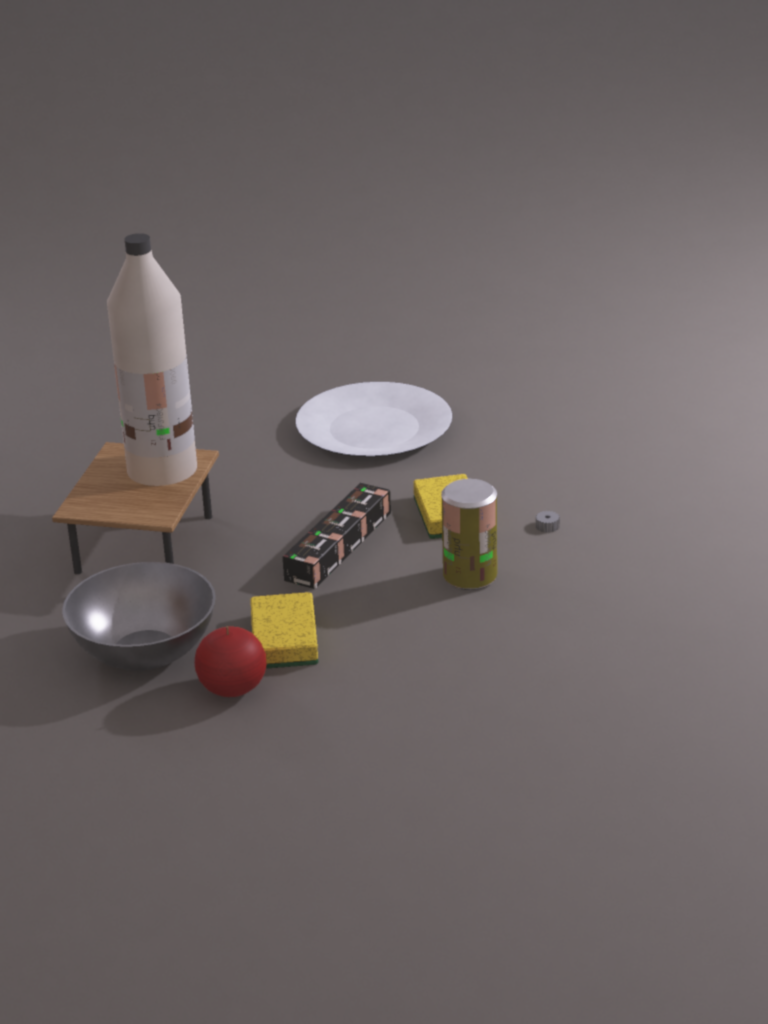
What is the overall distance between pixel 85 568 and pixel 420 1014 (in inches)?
34.02

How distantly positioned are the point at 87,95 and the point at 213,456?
1.793m

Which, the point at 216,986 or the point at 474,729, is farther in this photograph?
the point at 474,729

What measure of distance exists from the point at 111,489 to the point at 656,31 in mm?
2336

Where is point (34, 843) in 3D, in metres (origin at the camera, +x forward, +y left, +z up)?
(1.899, 0.353, -0.335)

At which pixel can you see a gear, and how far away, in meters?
[547, 521], 2.375 meters

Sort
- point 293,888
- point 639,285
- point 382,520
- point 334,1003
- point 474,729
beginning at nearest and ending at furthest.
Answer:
point 334,1003 < point 293,888 < point 474,729 < point 382,520 < point 639,285

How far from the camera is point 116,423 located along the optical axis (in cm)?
267.4

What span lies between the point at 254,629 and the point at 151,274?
437 mm

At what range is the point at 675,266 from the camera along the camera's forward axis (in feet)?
10.104

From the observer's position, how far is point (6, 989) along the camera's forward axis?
172.5 centimetres

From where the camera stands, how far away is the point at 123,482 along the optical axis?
234.5 cm

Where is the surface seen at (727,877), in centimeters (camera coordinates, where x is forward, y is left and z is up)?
(182.1, -33.2, -35.4)

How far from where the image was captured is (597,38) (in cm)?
416.5

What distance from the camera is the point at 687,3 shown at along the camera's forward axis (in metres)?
4.374

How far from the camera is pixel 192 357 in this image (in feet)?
9.350

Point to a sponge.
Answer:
(285, 629)

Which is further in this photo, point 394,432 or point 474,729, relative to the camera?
point 394,432

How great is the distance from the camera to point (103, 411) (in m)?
2.707
